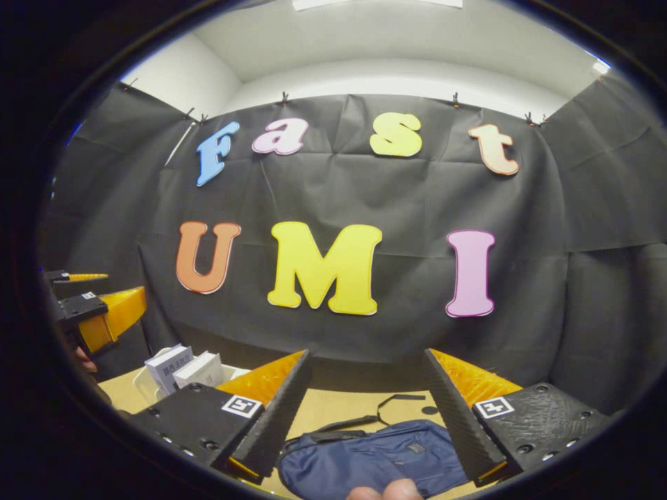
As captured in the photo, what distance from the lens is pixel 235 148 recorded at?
863 millimetres

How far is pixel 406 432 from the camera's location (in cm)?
38.7

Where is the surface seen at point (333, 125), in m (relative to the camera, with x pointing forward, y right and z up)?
(0.811, -0.020, 0.579)

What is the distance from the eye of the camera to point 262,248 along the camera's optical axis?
75.6 centimetres

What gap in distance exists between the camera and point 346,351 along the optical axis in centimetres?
63.0

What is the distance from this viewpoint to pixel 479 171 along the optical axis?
649 mm

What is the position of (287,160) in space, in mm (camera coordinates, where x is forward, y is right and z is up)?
(802, -180, 388)

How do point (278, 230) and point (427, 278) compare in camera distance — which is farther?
point (278, 230)

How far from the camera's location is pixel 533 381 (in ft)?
1.553

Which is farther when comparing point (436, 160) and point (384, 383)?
point (436, 160)

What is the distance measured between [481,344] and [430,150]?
2.601 ft

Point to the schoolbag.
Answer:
[373, 462]

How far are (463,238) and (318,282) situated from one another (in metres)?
0.472

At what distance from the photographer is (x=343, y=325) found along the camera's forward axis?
0.654 metres

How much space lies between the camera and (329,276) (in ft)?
2.262

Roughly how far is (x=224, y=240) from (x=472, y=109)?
1.228m

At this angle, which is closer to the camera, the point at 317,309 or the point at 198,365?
the point at 198,365

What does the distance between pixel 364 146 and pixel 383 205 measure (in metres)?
0.285
